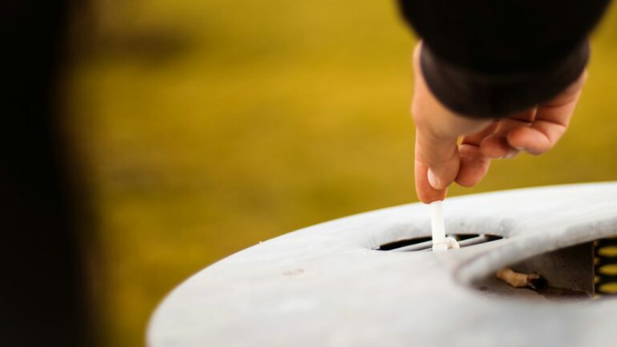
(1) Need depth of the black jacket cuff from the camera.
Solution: It's roughly 24.4 inches from the lens.
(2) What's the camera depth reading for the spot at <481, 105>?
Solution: Depth: 24.7 inches.
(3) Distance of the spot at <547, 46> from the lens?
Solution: 23.6 inches.
